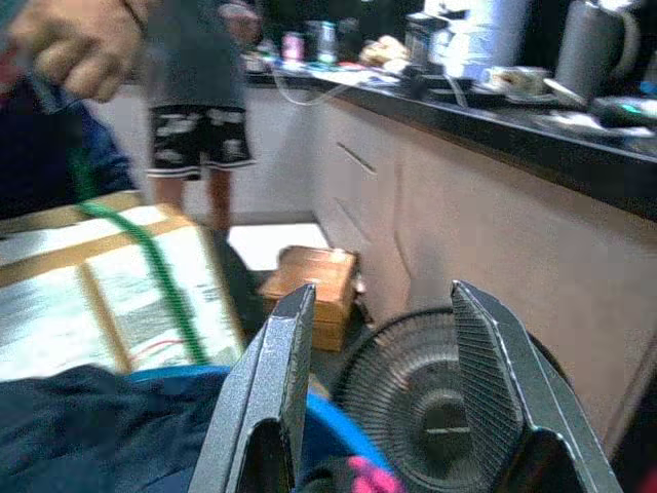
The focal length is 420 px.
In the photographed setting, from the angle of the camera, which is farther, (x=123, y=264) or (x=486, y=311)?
(x=123, y=264)

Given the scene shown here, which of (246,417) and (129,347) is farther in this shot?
(129,347)

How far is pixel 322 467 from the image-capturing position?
10.14 inches

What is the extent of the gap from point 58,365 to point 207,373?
110mm

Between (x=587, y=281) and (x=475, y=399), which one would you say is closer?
(x=475, y=399)

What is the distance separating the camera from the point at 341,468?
0.25 metres

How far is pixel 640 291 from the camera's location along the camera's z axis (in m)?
0.48

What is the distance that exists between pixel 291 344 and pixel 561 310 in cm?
61.8

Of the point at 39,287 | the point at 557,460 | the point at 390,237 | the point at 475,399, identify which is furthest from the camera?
the point at 390,237

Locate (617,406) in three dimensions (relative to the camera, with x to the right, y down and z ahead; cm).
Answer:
(35.1, 19.7, 51.3)

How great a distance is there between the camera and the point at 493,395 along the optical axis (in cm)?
7.8

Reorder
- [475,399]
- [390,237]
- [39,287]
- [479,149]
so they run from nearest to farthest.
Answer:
[475,399] → [39,287] → [479,149] → [390,237]

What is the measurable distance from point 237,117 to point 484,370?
1184mm

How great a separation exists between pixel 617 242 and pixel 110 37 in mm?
575

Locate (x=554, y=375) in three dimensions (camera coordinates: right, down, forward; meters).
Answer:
(0.040, 0.023, 0.074)

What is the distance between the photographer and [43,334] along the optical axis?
31.3cm

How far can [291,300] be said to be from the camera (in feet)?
0.32

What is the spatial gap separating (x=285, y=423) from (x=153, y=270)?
13.21 inches

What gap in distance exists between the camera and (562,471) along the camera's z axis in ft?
0.21

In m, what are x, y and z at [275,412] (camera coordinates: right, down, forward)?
(-0.009, 0.028, 0.069)

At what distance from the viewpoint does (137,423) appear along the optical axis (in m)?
0.29

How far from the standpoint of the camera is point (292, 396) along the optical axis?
7.5cm

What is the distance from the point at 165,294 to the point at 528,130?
555 mm
